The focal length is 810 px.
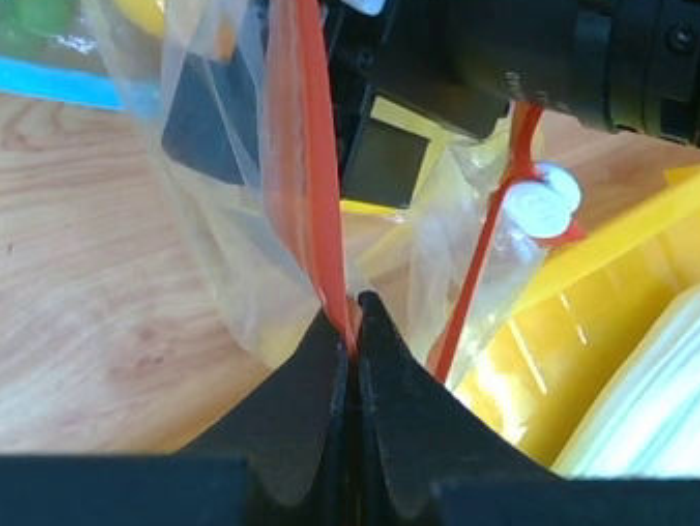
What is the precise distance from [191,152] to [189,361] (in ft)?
0.623

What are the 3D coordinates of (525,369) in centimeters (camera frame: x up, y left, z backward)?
(-4.6, -7.7, -35.8)

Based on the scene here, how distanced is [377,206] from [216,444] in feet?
0.403

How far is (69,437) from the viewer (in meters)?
0.323

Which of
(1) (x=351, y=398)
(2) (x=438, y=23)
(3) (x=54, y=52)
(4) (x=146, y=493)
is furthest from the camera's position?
(3) (x=54, y=52)

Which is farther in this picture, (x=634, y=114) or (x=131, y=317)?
(x=131, y=317)

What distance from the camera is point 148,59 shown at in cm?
28.1

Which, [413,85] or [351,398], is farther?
[413,85]

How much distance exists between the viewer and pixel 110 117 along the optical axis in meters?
0.323

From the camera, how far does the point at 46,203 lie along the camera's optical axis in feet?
1.047

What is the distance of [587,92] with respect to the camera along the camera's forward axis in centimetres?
14.9

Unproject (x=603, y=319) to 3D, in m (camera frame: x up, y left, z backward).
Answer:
(-0.025, -0.114, -0.365)

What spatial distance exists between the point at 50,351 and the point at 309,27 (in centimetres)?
23.0

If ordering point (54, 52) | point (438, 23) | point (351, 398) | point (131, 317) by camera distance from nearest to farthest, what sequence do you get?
point (351, 398), point (438, 23), point (54, 52), point (131, 317)

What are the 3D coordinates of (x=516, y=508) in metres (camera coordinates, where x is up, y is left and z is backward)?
(-0.010, -0.007, -0.033)

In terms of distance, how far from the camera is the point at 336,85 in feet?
0.524

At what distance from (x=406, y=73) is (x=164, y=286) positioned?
0.194 meters

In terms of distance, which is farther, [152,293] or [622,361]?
[622,361]

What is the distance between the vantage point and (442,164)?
20.9 centimetres

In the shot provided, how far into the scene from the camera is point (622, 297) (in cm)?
36.7

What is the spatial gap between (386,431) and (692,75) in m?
0.089

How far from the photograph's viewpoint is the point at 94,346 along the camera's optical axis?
0.324 metres

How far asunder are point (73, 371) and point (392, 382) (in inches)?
9.83
